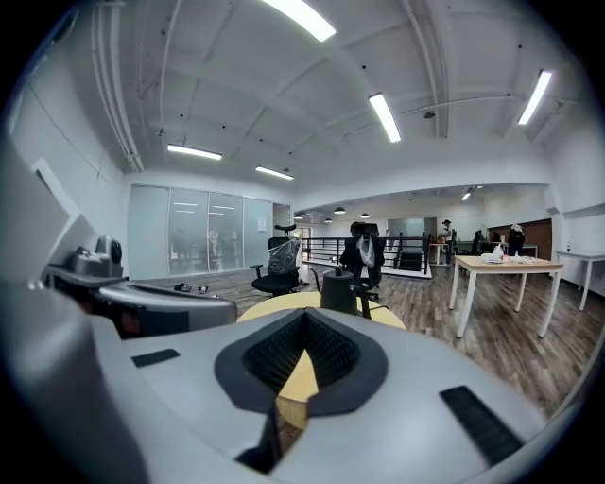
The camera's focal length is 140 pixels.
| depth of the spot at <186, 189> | 3.346 m |
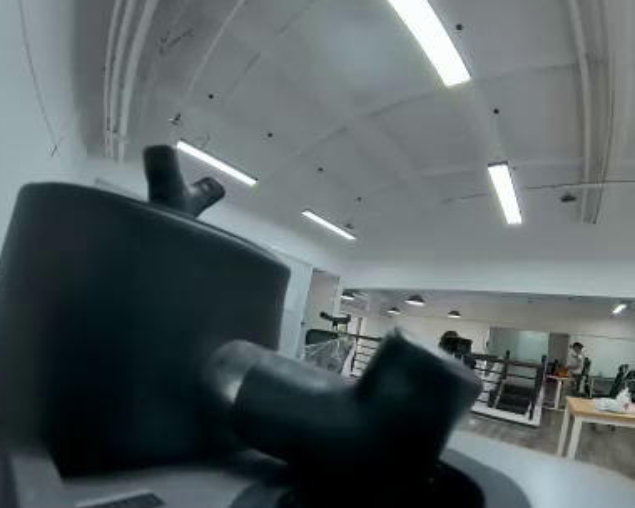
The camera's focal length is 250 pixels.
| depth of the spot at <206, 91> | 3.427 m |
